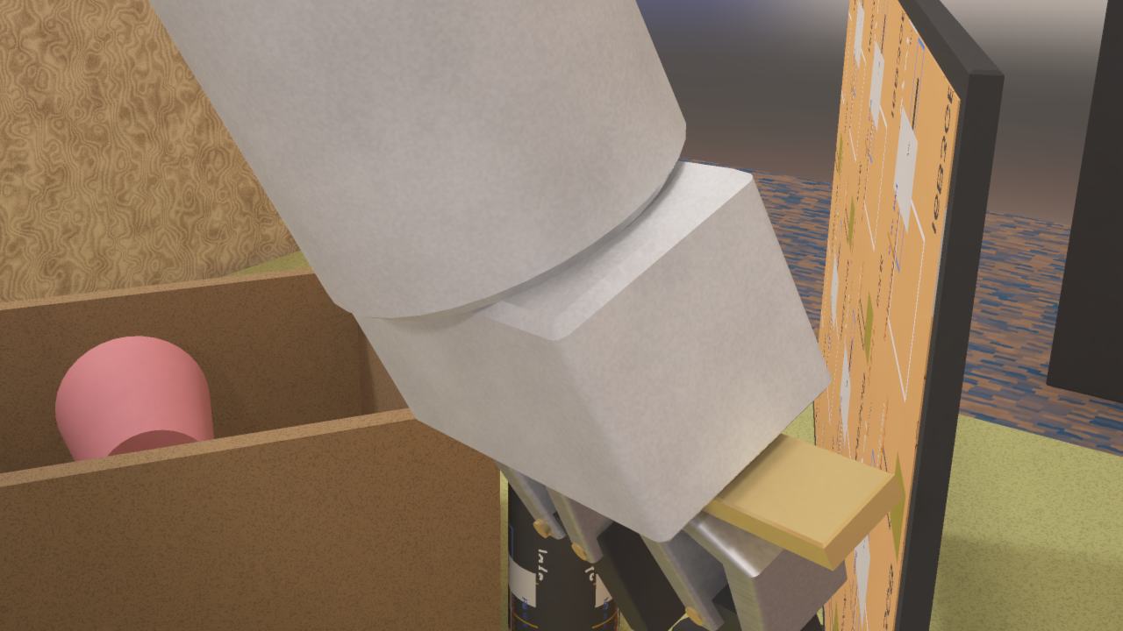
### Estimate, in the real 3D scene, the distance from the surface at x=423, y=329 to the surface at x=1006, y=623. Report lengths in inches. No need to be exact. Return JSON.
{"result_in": 26}

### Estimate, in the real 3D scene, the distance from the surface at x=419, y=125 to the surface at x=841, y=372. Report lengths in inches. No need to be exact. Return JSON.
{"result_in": 19}

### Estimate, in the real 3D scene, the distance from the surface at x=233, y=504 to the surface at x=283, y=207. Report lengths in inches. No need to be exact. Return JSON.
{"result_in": 19}

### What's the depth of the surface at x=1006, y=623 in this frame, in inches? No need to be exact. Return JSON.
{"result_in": 32}

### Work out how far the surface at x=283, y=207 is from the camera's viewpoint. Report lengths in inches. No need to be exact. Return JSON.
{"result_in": 8}

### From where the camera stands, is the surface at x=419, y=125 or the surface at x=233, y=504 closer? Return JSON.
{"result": "surface at x=419, y=125"}

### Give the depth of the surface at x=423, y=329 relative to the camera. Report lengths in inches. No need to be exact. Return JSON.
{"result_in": 9}

